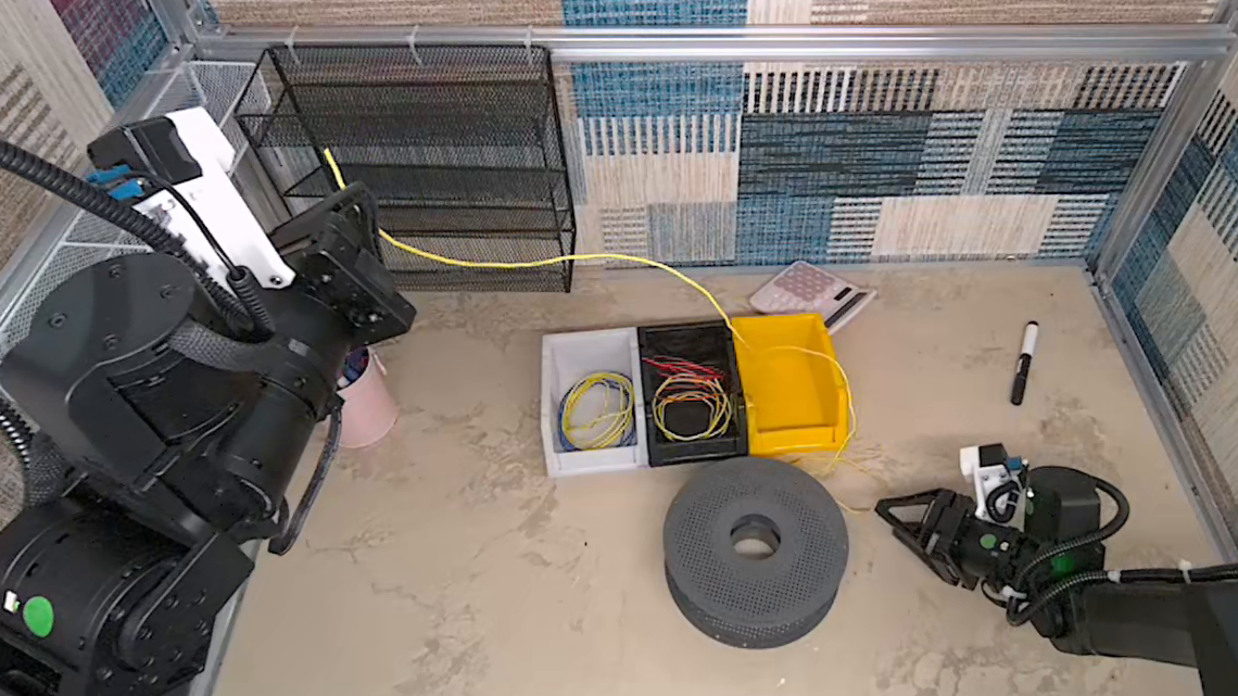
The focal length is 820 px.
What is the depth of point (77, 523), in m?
0.33
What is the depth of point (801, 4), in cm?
96.7
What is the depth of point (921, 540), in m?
0.82
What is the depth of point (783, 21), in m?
0.98
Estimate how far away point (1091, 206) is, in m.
1.21
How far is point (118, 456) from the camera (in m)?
0.30
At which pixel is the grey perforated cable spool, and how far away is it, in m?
(787, 591), 0.849 m
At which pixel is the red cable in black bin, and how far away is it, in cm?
(690, 370), 100.8 cm
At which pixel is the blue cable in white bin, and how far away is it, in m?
(597, 414), 1.010 m
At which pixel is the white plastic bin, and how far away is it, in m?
(592, 403), 1.057 m
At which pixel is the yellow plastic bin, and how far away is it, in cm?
(784, 407), 106.7 cm
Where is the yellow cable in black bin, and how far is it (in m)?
(720, 407), 1.033 m
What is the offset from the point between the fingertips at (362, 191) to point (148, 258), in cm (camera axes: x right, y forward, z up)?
-1.5, -17.3, -5.9
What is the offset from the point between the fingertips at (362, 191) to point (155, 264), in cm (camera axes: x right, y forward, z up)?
-1.1, -17.5, -6.2
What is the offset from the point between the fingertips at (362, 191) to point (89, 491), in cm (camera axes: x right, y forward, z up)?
-6.5, -13.5, -15.5
